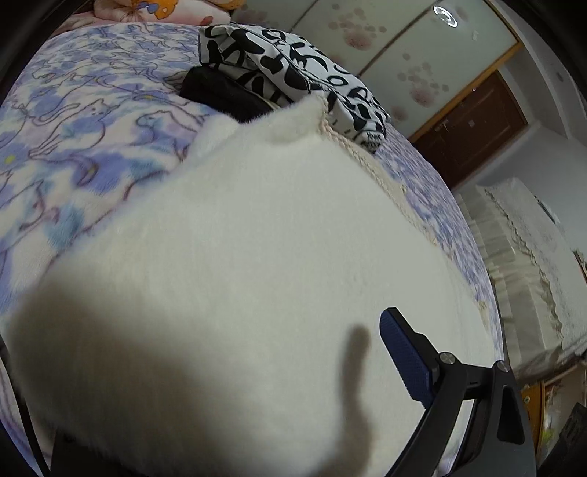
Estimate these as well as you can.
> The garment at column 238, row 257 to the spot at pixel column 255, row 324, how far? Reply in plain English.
That's roughly 0.035 metres.
